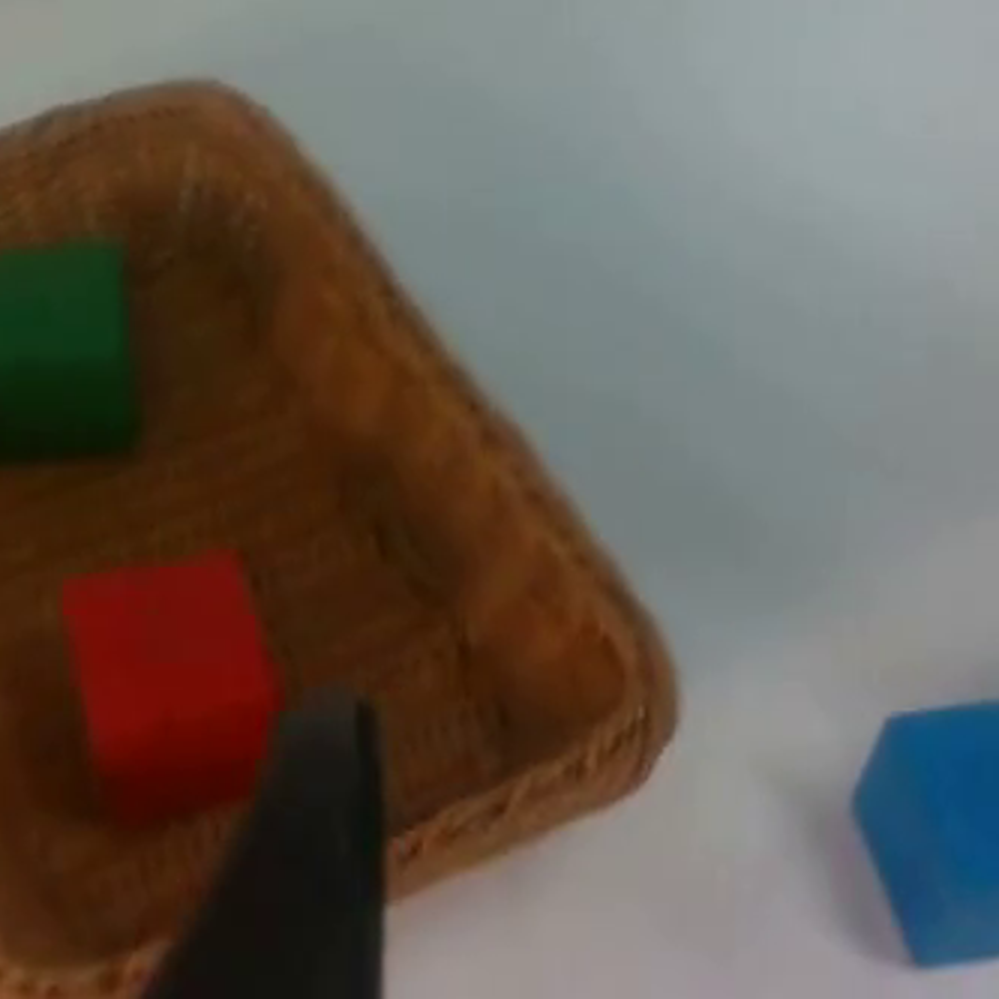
Does nudging the blue cube @ x=997, y=826 on its left side, as the camera sees it, move it closer or farther, relative to the green cube @ x=46, y=310?
[1] closer
[2] farther
2
Starting at the blue cube @ x=997, y=826 and applying the offset to the red cube @ x=178, y=682 twice, on which side of the red cube @ x=178, y=682 do you land, left or right?
[1] left
[2] right
1
